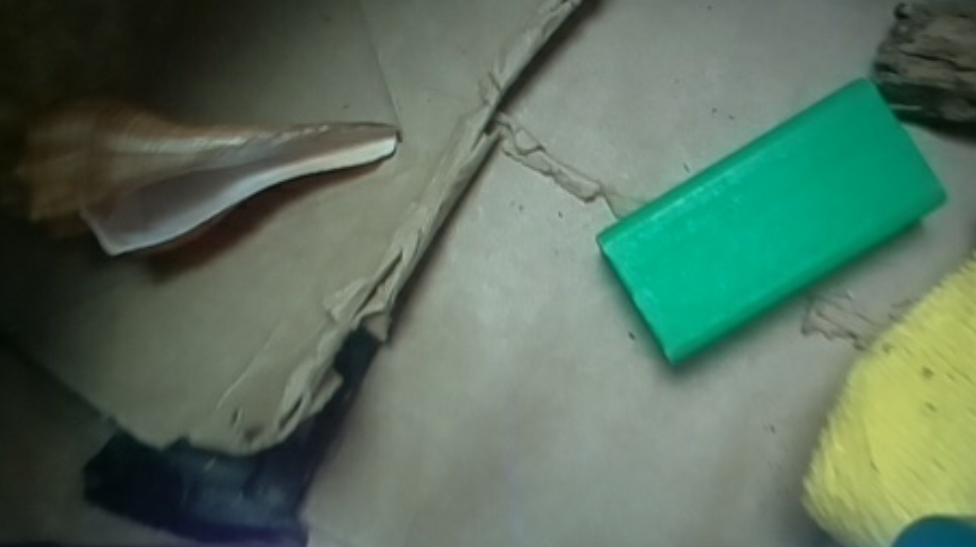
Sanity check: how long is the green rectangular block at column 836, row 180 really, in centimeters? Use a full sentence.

From one end to the other, the green rectangular block at column 836, row 180 is roughly 6 centimeters.

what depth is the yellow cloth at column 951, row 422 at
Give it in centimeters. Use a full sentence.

The depth of the yellow cloth at column 951, row 422 is 12 centimeters.

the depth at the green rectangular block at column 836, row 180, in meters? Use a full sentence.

The distance from the camera to the green rectangular block at column 836, row 180 is 0.13 meters.

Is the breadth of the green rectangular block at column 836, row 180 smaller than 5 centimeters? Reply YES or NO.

YES.

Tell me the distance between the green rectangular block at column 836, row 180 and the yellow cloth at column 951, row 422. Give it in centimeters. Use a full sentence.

The green rectangular block at column 836, row 180 and the yellow cloth at column 951, row 422 sit about 5 centimeters from each other.

